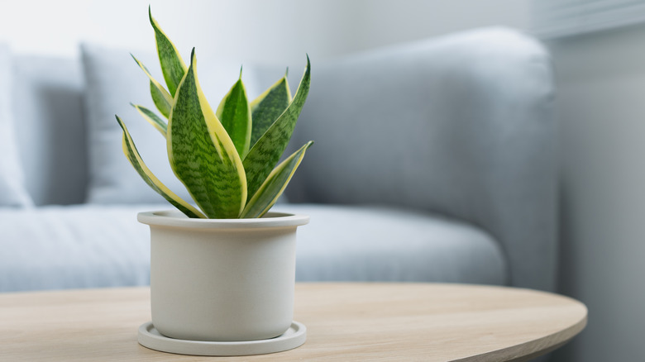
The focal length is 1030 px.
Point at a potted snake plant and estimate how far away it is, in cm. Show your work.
Position in the image: (226, 205)
Opposite edges: (149, 9), (228, 339)
Span in the image = √((228 − 149)² + (339 − 9)²) = 339 px
True span ≈ 27.7 cm
Distance = focal length × true span ÷ span in the image = 1030 × 27.7 ÷ 339 = 84.2 cm
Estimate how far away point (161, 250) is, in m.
0.852
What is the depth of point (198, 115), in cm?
81.4
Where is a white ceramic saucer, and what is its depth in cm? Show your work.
Position in the image: (222, 347)
Opposite edges: (140, 342), (303, 342)
Span in the image = 303 − 140 = 163 px
True span ≈ 13.3 cm
Distance = focal length × true span ÷ span in the image = 1030 × 13.3 ÷ 163 = 84.0 cm
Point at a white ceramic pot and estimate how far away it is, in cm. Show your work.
Position in the image: (222, 275)
Opposite edges: (150, 273), (294, 277)
Span in the image = √((294 − 150)² + (277 − 273)²) = 144 px
True span ≈ 11.7 cm
Distance = focal length × true span ÷ span in the image = 1030 × 11.7 ÷ 144 = 83.7 cm
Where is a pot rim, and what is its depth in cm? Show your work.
Position in the image: (221, 223)
Opposite edges: (136, 218), (308, 221)
Span in the image = √((308 − 136)² + (221 − 218)²) = 172 px
True span ≈ 14.0 cm
Distance = focal length × true span ÷ span in the image = 1030 × 14.0 ÷ 172 = 83.8 cm
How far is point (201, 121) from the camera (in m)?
0.815
